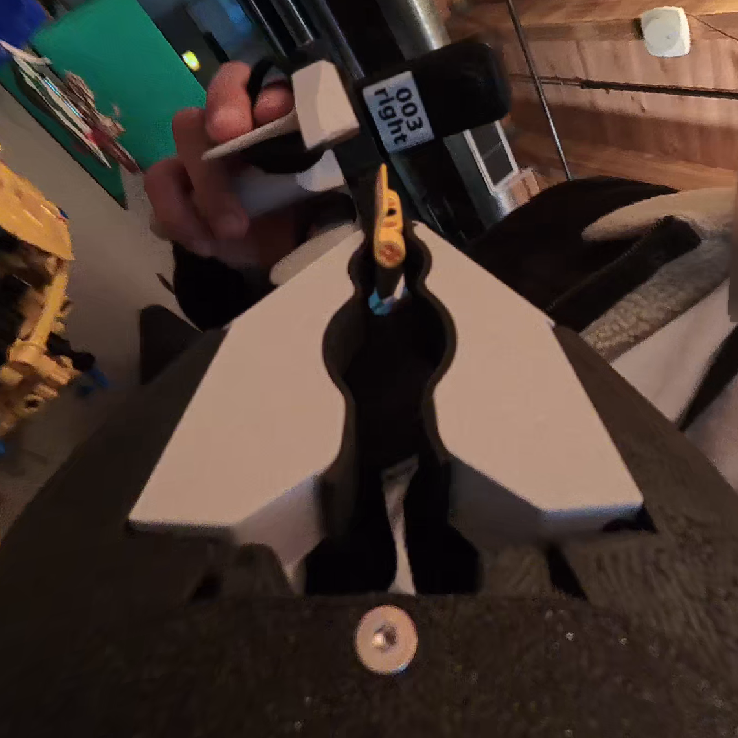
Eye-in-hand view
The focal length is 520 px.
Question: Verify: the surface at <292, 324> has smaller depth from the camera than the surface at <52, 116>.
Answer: yes

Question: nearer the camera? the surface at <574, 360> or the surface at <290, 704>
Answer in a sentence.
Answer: Pretty sure it's the surface at <290, 704>.

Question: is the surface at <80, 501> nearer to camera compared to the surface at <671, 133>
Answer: yes

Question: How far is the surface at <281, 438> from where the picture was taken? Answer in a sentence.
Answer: The depth is 7.8 cm.

